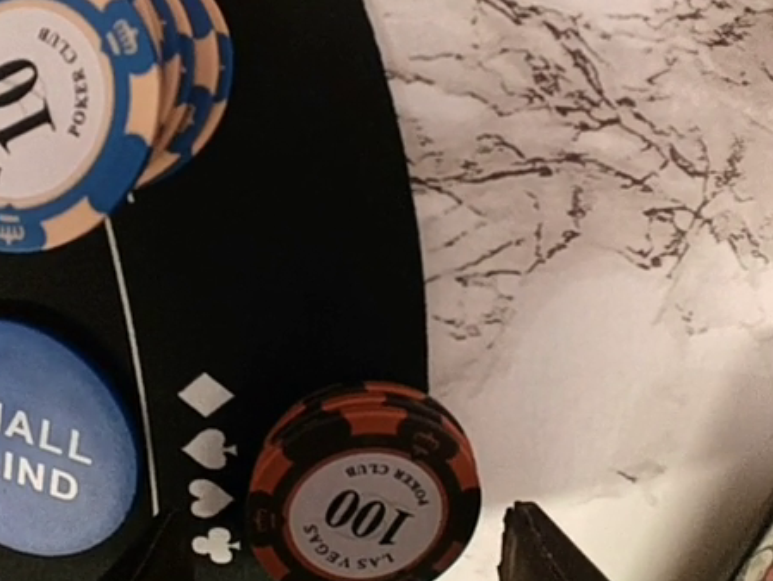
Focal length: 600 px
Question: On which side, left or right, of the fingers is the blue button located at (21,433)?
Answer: left

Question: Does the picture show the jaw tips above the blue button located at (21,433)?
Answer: no

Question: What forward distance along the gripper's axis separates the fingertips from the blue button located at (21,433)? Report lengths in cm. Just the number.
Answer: 0.7

